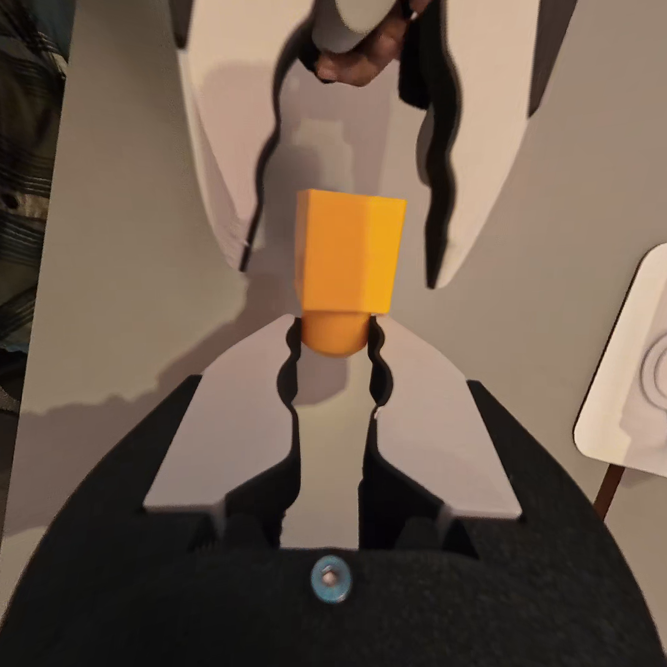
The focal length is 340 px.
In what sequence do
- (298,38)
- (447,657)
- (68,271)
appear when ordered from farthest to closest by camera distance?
(68,271)
(298,38)
(447,657)

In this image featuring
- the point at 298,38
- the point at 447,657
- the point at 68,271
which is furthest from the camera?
the point at 68,271

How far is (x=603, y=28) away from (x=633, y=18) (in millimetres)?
29

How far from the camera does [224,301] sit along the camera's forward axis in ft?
0.995

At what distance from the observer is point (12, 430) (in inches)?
13.85

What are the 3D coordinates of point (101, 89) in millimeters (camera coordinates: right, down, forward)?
(-182, -190, 273)

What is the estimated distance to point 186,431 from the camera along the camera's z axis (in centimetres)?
7.6

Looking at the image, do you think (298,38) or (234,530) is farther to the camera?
(298,38)

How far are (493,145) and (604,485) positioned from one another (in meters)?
0.424

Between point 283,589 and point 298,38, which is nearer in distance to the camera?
point 283,589

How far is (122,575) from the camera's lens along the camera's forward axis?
0.051m

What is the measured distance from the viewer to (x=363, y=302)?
0.116 metres

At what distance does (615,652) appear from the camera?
44 mm

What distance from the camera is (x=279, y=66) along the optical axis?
3.72 inches

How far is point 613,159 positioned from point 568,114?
6.0cm

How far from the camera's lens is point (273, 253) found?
0.992ft

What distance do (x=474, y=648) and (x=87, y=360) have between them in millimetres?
348

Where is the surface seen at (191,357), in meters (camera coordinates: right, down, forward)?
(-0.128, 0.023, 0.307)

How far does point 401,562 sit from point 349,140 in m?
0.316

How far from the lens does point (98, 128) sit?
276 millimetres

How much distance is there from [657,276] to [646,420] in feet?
0.490

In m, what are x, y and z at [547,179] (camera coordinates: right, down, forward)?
(0.195, -0.140, 0.317)
